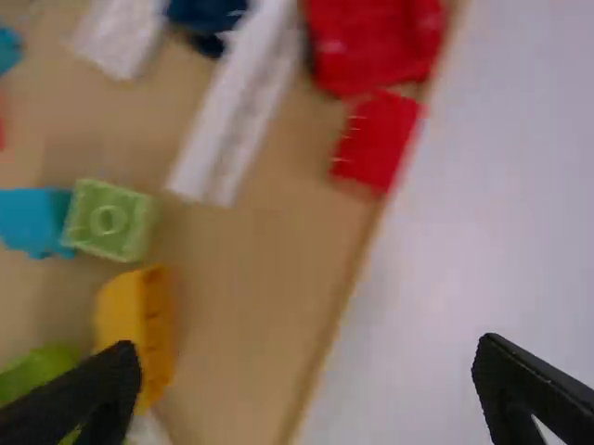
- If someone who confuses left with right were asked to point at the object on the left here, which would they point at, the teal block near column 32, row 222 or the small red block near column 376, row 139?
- The small red block.
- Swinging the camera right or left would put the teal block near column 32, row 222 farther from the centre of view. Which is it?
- Right.
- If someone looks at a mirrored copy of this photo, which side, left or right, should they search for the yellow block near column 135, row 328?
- Right.
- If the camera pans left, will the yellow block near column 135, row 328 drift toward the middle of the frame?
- Yes.
